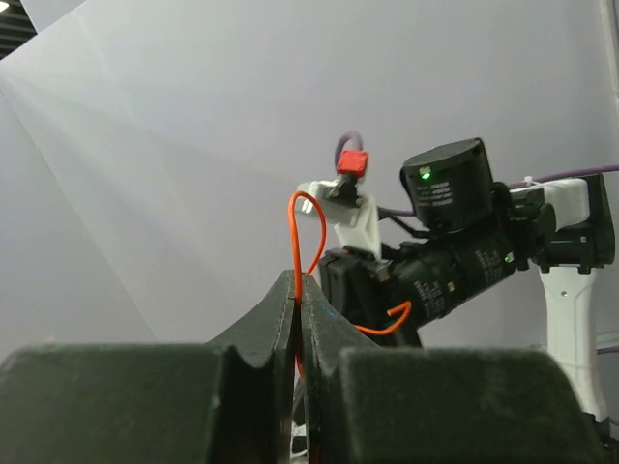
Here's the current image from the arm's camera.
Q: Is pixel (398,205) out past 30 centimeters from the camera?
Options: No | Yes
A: Yes
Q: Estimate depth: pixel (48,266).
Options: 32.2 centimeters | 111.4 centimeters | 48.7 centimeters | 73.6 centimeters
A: 73.6 centimeters
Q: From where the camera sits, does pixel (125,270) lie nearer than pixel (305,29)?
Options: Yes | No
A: No
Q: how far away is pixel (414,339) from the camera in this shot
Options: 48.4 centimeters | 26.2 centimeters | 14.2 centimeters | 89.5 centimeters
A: 26.2 centimeters
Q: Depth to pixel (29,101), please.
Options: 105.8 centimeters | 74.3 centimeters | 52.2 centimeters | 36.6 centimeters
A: 74.3 centimeters
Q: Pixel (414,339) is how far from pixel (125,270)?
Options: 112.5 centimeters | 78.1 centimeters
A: 78.1 centimeters
